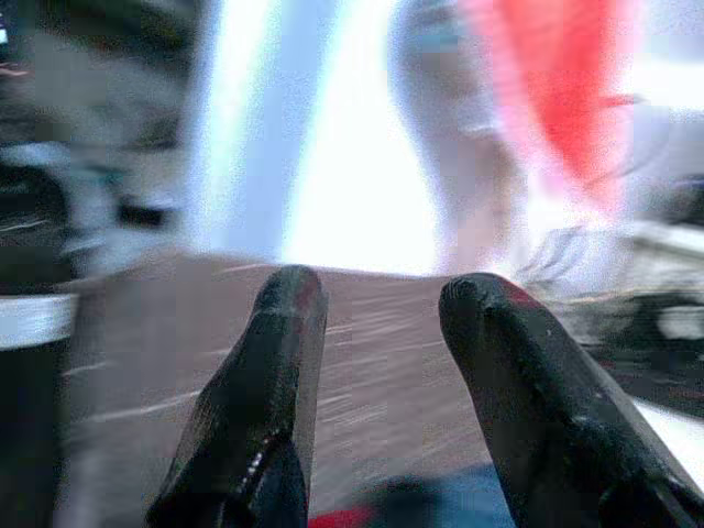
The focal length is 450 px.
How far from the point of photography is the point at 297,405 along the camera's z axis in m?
0.061

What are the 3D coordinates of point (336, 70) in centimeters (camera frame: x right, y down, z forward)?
(-1.3, -13.3, 31.2)

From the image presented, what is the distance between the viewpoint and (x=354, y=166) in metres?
0.326

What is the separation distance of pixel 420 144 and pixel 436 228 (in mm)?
77

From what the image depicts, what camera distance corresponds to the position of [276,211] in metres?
0.334

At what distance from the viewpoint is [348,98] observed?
0.316 meters

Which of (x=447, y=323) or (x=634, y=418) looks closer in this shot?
(x=634, y=418)

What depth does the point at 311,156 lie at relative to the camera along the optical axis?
1.049ft

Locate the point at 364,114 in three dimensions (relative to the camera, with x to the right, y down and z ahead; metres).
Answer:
(0.008, -0.105, 0.324)

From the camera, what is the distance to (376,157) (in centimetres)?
33.6

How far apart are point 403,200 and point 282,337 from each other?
0.998ft

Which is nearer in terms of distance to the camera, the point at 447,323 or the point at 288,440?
the point at 288,440

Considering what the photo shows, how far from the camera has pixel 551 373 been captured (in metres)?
0.061

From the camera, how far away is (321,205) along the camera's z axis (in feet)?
1.037

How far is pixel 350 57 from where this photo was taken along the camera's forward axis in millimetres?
313

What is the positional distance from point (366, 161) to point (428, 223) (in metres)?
0.090

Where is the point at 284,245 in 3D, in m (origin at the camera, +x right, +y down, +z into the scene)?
(-0.050, -0.010, 0.323)

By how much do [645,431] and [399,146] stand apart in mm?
310

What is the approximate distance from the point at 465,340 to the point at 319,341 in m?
0.028
